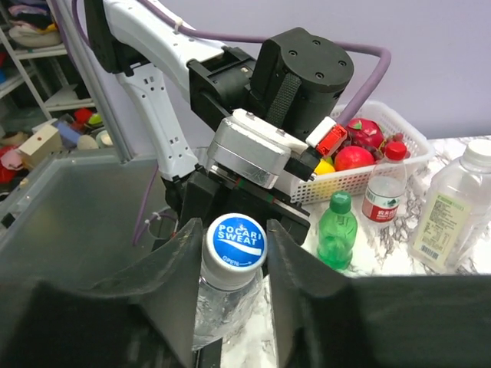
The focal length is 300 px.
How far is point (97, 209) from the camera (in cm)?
72.6
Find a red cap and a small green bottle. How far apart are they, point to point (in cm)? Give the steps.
Red cap: pixel (396, 149), depth ≈ 49.0 cm
Small green bottle: pixel (338, 225), depth ≈ 46.1 cm
Difference across the image ≈ 15.9 cm
Depth difference = 49.0 − 46.1 = 2.9 cm
Distance = √(difference across the image² + depth difference²) = √(15.9² + 2.9²) = 16.2 cm
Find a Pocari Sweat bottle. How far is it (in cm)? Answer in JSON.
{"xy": [234, 244], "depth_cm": 12.9}
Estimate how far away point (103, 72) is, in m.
0.730
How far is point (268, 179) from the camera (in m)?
0.163
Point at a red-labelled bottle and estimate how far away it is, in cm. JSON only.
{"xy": [386, 188], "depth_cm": 52.9}
